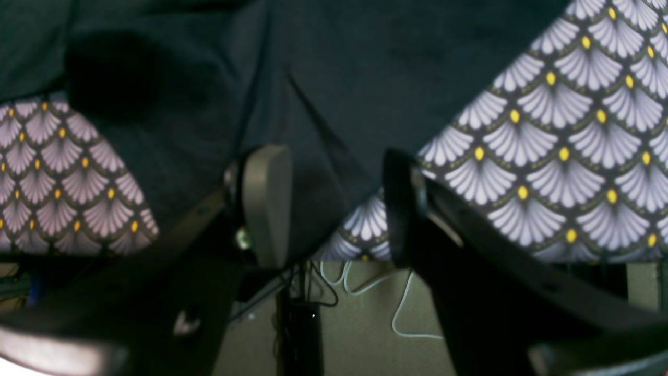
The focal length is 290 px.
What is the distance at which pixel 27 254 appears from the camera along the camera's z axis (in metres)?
0.183

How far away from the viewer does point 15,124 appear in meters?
0.191

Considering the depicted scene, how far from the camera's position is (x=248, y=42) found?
0.166 meters

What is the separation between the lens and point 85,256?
17.5 cm

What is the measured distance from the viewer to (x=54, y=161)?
0.183m

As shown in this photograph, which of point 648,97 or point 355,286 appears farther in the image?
point 355,286

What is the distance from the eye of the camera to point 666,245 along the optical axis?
0.427 feet

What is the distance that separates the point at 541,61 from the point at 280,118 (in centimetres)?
14.2

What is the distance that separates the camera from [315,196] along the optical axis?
5.97 inches

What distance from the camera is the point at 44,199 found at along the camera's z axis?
181 millimetres

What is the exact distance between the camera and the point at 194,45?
0.159 m

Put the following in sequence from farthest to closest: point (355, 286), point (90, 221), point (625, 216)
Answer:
point (355, 286), point (90, 221), point (625, 216)

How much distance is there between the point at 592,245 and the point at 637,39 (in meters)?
0.108

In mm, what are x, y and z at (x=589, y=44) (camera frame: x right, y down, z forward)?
(132, -75, 146)

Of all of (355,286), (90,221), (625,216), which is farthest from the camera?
(355,286)

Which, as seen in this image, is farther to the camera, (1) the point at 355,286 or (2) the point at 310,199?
(1) the point at 355,286

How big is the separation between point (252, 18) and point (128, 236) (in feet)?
0.484

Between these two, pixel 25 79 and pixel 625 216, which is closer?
pixel 625 216

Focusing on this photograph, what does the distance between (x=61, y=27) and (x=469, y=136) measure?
0.274 m

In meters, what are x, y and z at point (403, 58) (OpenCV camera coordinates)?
(0.037, -0.071, 0.156)

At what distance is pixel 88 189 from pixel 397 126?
0.628 ft

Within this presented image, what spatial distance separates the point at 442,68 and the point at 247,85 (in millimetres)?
108

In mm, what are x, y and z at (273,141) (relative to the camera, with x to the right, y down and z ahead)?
(-34, -26, 160)
